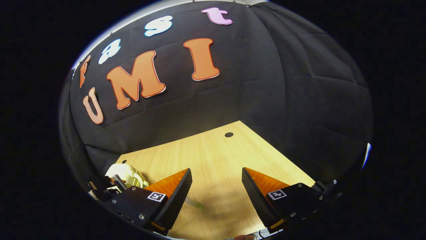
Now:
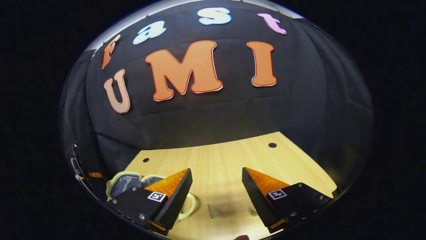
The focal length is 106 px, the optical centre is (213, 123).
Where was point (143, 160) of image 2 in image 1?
[122, 162]
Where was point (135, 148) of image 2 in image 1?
[116, 153]
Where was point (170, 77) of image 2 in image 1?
[125, 88]
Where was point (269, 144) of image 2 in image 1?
[225, 134]
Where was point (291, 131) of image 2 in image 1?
[254, 118]
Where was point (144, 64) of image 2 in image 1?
[107, 80]
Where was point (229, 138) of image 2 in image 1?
[188, 133]
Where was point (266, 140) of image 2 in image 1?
[224, 130]
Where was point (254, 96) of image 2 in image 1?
[198, 90]
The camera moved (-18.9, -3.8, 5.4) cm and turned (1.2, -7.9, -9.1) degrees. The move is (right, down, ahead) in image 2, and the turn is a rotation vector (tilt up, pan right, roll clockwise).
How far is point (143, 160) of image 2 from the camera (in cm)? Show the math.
Match in image 1: (122, 162)
Lens distortion: too large to triangulate
Depth: about 56.4 cm
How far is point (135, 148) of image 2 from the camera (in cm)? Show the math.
Match in image 1: (116, 153)
Lens distortion: too large to triangulate
Depth: about 65.6 cm
